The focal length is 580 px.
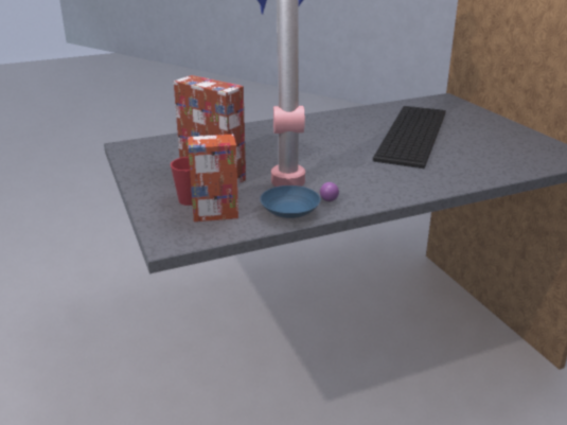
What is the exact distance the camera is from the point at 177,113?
4.443ft

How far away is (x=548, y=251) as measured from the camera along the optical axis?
5.716 feet

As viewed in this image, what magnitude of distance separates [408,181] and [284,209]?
0.327 m

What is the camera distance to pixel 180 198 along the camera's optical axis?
1.279 metres

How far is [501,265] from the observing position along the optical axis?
6.361 ft

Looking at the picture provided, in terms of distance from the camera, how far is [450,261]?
2.188 m

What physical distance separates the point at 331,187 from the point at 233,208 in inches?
8.72

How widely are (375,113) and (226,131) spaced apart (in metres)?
0.685

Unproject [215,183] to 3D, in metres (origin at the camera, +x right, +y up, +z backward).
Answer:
(-0.139, 0.059, -1.185)

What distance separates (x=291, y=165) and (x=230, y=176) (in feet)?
0.675

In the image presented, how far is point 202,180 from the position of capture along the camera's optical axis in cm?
117.6

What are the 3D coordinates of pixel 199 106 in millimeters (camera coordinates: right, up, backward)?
(-190, 240, -1301)

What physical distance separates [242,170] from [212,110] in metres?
0.165

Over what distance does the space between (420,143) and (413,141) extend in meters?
0.020

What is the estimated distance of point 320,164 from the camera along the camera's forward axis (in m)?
1.477

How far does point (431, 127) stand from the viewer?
65.42 inches

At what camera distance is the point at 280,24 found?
123.3 cm

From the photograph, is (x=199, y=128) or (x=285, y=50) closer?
(x=285, y=50)

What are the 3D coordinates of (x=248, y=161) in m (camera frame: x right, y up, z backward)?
(-0.090, 0.132, -1.494)
